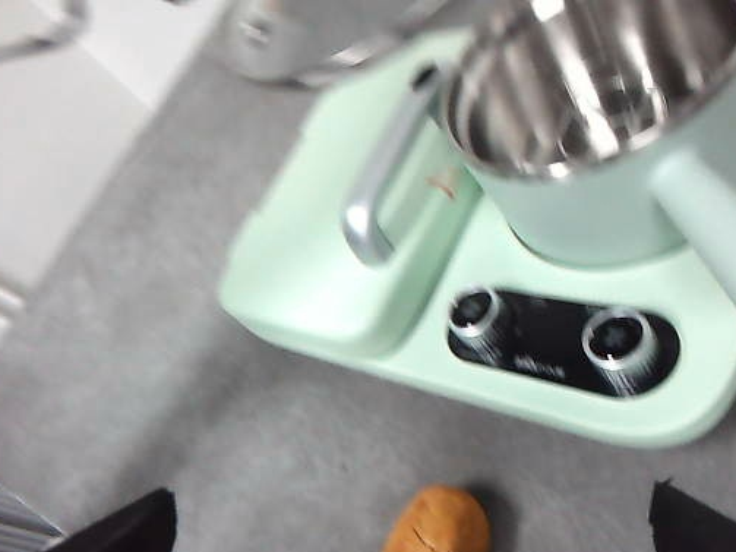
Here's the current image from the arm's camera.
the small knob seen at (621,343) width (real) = 1.6 in
